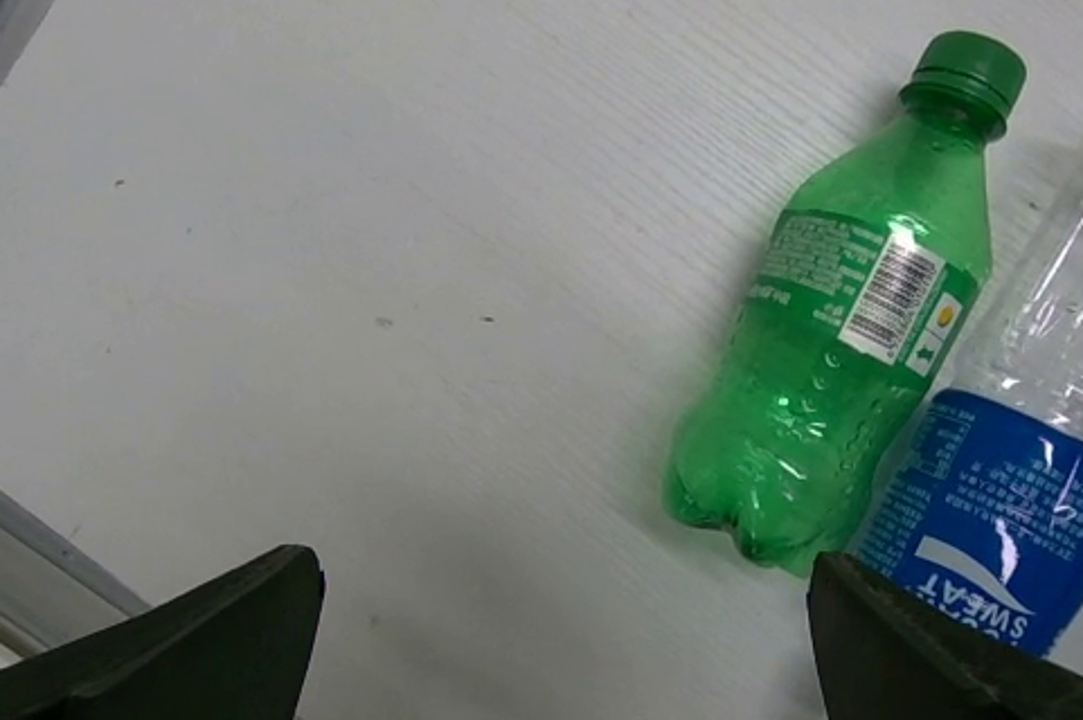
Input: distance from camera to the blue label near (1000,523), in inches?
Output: Depth: 9.5 inches.
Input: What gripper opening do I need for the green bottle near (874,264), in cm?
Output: I'd say 5.6 centimetres.
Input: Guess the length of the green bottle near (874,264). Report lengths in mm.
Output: Looks like 153 millimetres.
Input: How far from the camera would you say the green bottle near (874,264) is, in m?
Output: Close to 0.230 metres.
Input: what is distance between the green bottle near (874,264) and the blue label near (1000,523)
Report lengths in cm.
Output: Looks like 7.9 centimetres.
